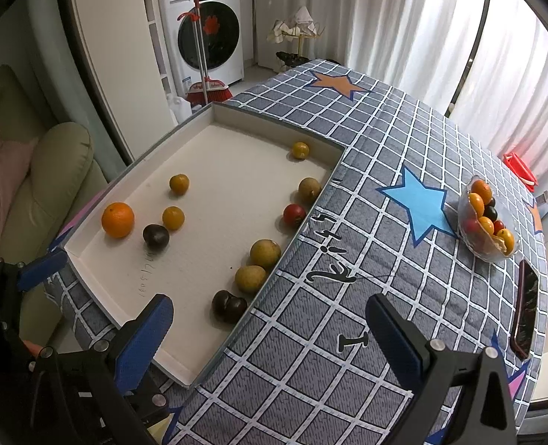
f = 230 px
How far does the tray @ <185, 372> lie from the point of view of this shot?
15.0 centimeters
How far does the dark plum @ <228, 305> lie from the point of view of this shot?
16.6 centimeters
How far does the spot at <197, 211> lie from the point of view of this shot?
23.6 centimeters
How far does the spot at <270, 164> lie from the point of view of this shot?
27.7 centimeters
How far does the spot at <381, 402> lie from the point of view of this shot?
14.1 centimeters
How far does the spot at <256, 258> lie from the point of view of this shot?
19.2 centimeters
